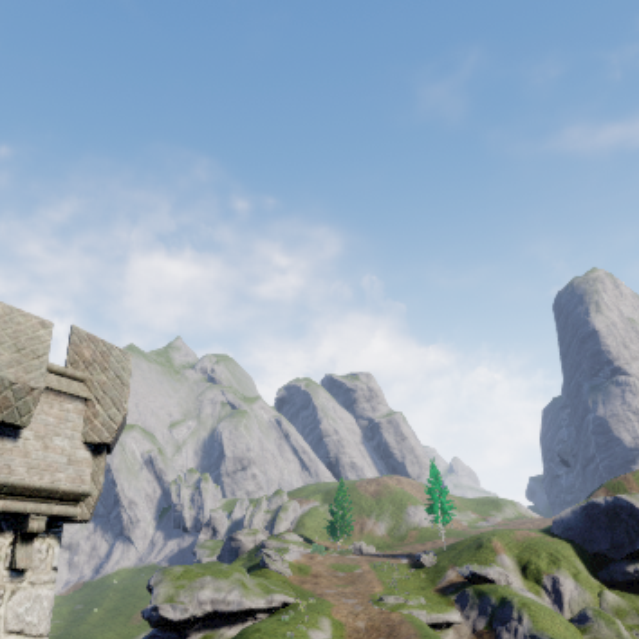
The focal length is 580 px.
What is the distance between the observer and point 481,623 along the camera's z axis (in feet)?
170

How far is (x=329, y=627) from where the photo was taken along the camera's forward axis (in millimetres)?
47401

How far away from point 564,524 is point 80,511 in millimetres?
72083

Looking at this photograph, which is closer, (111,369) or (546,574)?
(111,369)

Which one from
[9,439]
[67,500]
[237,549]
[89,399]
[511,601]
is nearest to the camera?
[9,439]

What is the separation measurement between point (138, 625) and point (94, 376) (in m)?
77.4

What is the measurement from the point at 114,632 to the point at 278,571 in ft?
91.9

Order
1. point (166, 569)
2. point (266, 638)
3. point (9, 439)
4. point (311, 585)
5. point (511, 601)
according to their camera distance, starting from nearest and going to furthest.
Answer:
1. point (9, 439)
2. point (266, 638)
3. point (511, 601)
4. point (166, 569)
5. point (311, 585)

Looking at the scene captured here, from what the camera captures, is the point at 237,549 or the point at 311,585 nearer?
the point at 311,585

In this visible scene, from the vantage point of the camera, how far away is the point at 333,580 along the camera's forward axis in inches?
2436

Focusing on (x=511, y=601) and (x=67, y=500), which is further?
(x=511, y=601)

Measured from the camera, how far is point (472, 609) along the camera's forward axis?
54.2 m

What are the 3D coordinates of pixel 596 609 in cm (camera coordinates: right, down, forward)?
(2435, 2606, 5446)

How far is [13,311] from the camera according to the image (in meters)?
8.87

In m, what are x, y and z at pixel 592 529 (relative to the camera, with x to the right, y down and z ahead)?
(29.76, 23.46, 67.41)

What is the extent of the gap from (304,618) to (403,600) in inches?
392

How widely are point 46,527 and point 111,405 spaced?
239 centimetres

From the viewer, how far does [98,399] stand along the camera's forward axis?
34.8 ft

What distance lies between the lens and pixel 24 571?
9.23 meters

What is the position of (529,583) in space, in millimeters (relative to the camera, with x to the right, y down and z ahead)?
(20846, 26969, 61042)

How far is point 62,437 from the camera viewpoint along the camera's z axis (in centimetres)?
987

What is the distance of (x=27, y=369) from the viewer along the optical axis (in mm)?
8903

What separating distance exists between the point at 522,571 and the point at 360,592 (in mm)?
18206
